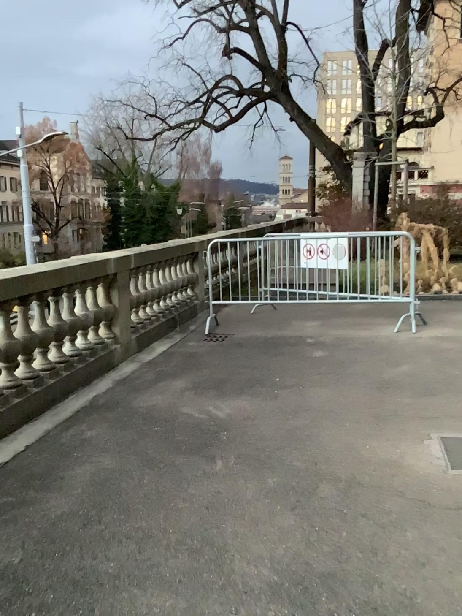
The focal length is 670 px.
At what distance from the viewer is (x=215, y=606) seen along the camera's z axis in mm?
2461

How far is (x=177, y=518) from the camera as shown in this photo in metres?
3.20

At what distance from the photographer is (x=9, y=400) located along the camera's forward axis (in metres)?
4.67

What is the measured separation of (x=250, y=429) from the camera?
176 inches

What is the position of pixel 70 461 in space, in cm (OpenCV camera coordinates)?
(-96, 92, 398)

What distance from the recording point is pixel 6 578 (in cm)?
270

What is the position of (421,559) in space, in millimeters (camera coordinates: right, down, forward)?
(776, 1024, 2739)

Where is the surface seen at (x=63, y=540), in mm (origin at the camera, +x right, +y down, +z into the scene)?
(-755, 1051, 3004)

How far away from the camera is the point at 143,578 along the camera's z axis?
2.67 m

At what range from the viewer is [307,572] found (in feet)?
8.80

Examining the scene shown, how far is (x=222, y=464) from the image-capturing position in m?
3.88

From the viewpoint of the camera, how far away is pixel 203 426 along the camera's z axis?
4.58 meters
